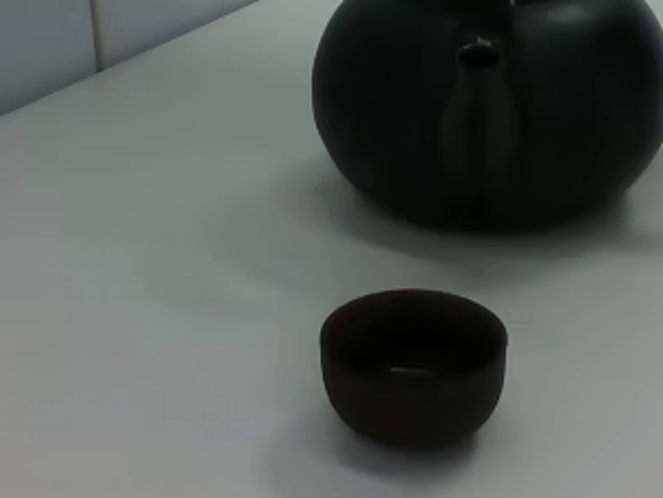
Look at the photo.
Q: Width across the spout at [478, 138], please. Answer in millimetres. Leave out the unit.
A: 25
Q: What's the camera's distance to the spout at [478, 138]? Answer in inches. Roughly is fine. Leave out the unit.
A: 18
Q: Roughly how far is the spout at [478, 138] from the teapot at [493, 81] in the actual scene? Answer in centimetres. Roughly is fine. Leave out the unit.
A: 2
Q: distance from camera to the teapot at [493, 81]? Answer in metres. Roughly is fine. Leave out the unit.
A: 0.44
